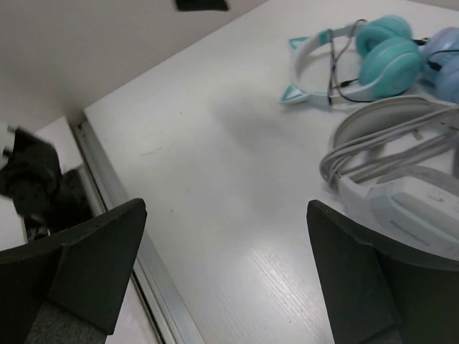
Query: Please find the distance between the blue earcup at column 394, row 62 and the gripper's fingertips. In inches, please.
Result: ~14.7 in
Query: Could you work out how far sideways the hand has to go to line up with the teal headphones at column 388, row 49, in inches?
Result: right by 8.7 in
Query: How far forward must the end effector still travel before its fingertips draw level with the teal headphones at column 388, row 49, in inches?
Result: ~12.1 in
